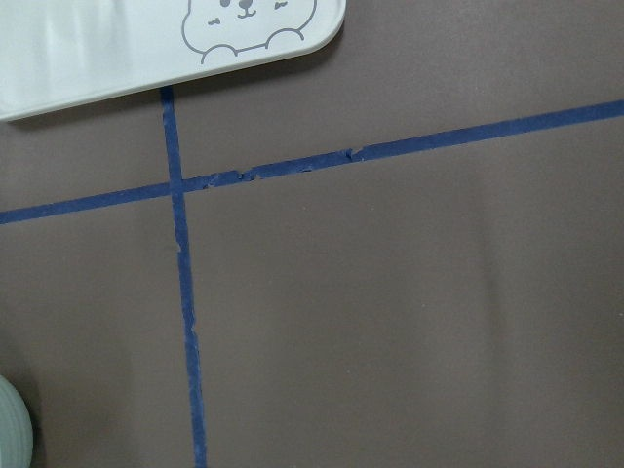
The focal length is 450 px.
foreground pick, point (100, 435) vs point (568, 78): point (568, 78)
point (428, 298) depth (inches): 11.6
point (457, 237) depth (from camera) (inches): 11.5
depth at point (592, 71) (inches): 11.2
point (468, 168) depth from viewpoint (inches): 11.6
